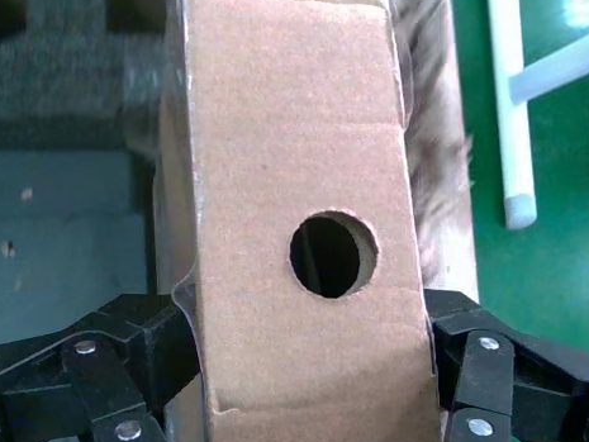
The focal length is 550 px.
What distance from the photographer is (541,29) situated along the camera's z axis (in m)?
0.992

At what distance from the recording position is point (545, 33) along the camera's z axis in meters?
0.994

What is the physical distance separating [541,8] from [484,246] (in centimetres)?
42.3

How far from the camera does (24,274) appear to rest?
1.289 ft

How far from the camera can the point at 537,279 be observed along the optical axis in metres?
1.040

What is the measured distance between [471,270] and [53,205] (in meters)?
0.730

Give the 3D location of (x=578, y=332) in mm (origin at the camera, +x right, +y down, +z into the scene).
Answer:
(541, 214, 1065)

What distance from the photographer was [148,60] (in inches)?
13.59

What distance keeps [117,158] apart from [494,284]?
799 millimetres

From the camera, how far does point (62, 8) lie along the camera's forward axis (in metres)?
0.332

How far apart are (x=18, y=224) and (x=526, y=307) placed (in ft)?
2.983

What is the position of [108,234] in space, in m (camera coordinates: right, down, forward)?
(-0.140, 0.011, 0.409)

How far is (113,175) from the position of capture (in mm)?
400

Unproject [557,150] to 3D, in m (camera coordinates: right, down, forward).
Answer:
(0.489, -0.131, 1.057)

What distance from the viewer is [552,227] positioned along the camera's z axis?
41.40 inches

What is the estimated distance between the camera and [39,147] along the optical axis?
1.243 ft
